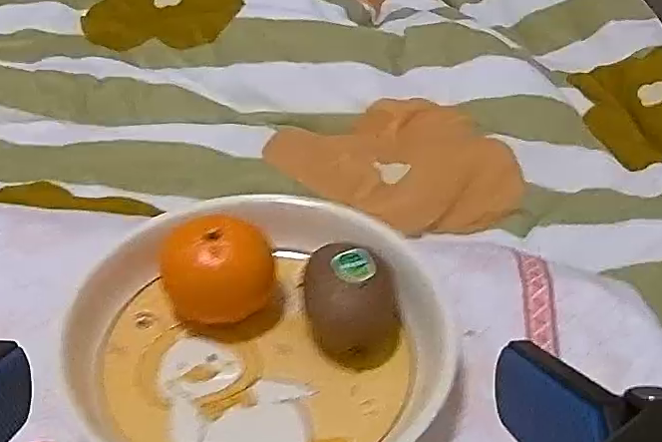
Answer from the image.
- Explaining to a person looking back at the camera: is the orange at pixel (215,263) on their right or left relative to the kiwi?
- Right.
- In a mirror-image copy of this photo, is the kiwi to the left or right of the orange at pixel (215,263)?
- Left.
